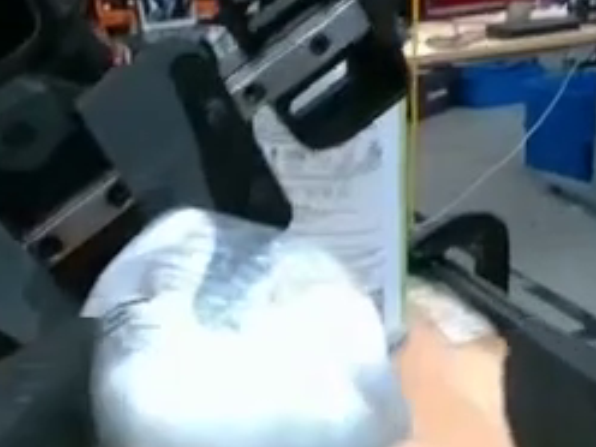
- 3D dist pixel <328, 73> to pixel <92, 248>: 7.8 centimetres
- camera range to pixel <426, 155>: 374.2 centimetres
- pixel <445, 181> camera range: 340.9 centimetres
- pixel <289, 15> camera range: 19.6 centimetres
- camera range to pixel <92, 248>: 18.2 centimetres
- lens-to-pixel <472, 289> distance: 62.3 centimetres
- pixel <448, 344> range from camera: 57.1 centimetres
